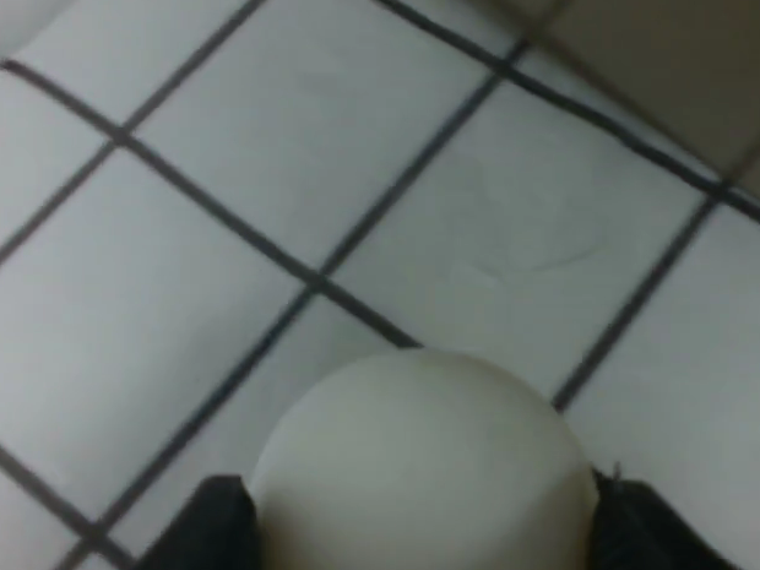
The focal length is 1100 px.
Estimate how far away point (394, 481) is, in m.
0.110
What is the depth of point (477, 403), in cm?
11.7
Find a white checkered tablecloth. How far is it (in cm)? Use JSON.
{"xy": [102, 324], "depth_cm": 16.3}
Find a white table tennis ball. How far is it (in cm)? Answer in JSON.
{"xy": [414, 557], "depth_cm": 10.8}
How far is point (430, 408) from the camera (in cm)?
11.6
